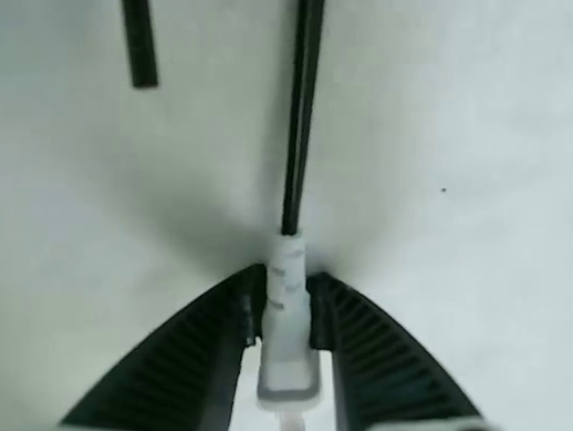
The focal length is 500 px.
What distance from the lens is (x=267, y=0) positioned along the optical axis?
0.284ft

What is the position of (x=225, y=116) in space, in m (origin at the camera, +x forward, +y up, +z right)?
(0.099, 0.019, -0.012)

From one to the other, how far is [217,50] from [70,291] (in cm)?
7.5

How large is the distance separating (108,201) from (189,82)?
0.035m

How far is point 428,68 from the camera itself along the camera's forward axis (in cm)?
8.9

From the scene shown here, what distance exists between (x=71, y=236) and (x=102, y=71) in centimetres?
4.3

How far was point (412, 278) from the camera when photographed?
0.373ft

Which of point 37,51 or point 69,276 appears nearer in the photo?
point 37,51

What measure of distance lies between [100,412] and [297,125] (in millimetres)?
61

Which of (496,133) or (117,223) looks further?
(117,223)

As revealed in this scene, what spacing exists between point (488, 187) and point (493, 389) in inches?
2.31

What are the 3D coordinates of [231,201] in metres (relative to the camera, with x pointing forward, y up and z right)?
(0.108, 0.003, -0.012)

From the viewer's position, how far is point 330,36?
0.088 meters

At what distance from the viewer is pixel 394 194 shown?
103 millimetres

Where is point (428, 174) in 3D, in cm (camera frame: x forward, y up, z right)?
(9.9, 0.8, 2.8)

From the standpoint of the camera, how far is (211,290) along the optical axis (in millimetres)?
116

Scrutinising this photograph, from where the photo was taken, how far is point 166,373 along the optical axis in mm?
93

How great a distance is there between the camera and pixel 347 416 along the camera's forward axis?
85 mm

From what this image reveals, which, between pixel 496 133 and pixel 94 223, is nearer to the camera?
pixel 496 133

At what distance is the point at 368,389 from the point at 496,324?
0.143 feet

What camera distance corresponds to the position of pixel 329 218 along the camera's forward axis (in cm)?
10.9
